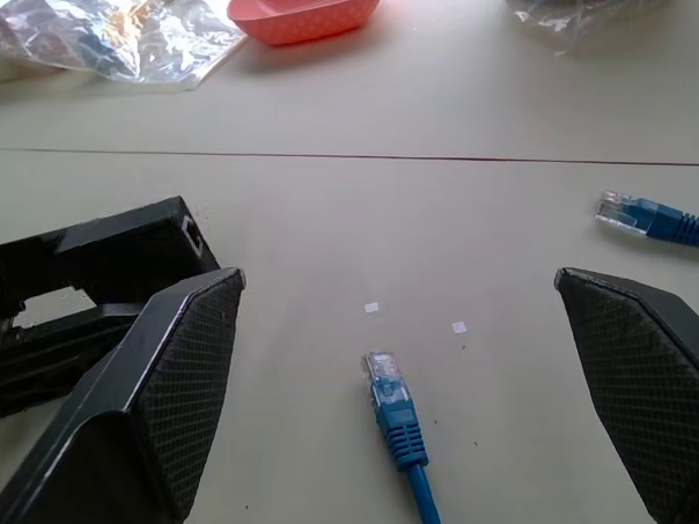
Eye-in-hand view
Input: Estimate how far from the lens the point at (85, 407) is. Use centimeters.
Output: It's 5.6 cm away.
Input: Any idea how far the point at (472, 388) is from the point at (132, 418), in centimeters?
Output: Approximately 11.9 cm.
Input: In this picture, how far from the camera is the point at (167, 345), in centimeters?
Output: The depth is 6.5 cm.
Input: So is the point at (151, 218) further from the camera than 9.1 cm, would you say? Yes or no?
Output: yes
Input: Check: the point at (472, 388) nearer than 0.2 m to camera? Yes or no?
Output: yes
